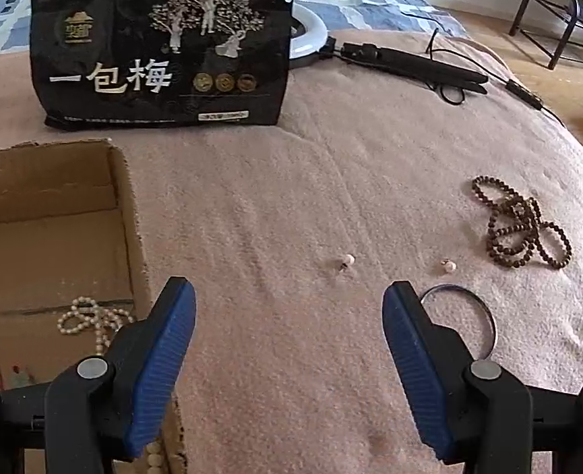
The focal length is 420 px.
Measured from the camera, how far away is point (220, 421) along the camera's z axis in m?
0.225

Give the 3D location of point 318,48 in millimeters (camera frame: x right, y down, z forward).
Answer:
(34, -231, 474)

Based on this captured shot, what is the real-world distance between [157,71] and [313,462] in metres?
0.326

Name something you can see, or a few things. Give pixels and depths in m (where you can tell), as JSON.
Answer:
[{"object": "white pearl necklace", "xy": [96, 320]}, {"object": "brown bead necklace", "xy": [521, 222]}, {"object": "black snack bag", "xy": [164, 47], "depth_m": 0.322}, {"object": "blue bangle", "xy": [460, 303]}]

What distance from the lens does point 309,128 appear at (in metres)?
0.406

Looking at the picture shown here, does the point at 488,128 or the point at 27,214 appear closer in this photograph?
the point at 27,214

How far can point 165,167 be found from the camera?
1.112 ft

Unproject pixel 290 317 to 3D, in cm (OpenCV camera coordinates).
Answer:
(-0.1, 5.4, 27.4)

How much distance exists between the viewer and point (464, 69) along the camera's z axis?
50.9 centimetres

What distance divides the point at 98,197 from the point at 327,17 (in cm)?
52.4

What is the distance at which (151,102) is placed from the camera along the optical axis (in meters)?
0.344

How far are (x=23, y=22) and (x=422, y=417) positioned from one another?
70.8 centimetres

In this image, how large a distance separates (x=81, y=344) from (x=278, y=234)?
16.3cm

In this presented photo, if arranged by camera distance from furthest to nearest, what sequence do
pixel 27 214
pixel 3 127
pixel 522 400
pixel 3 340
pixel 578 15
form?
pixel 578 15 → pixel 3 127 → pixel 27 214 → pixel 3 340 → pixel 522 400

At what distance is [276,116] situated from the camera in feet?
1.283

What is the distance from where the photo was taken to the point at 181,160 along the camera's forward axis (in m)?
0.347

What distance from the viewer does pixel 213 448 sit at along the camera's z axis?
0.214m

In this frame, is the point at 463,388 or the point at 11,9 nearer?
the point at 463,388
